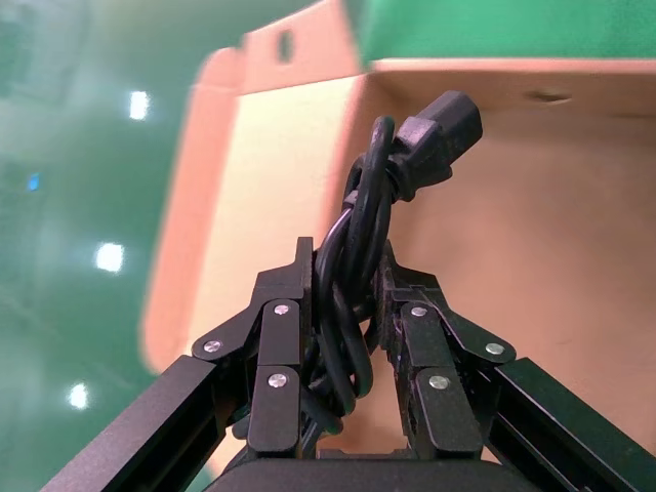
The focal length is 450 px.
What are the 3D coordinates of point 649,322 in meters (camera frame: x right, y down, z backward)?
(0.152, 0.036, -0.212)

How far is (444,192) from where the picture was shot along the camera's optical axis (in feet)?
0.873

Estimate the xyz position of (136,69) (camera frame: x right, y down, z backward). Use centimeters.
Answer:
(-18.9, -17.4, -43.6)

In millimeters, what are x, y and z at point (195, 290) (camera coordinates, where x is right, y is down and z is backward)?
(-111, 37, -368)

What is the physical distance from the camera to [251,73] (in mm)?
344

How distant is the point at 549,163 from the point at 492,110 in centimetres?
4.4

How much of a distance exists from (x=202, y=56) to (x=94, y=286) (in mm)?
257

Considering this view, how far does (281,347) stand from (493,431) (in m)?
0.054

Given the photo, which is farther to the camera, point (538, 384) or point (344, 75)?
point (344, 75)

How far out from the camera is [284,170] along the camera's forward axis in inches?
12.47

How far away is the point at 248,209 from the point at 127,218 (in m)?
0.168

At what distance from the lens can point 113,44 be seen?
0.459m

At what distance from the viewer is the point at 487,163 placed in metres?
0.254

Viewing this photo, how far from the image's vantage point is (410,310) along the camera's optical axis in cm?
12.2

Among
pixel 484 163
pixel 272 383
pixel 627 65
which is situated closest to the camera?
pixel 272 383

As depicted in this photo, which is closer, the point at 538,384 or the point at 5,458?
the point at 538,384

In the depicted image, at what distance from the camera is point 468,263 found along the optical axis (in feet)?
0.841

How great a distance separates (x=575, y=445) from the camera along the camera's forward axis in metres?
0.083

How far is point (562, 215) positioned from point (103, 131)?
0.437m

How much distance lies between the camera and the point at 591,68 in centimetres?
19.9

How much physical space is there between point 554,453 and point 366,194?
8.5 centimetres

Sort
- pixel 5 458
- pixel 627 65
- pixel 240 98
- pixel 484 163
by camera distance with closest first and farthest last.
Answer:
pixel 627 65 < pixel 484 163 < pixel 240 98 < pixel 5 458

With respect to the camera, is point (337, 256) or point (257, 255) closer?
point (337, 256)
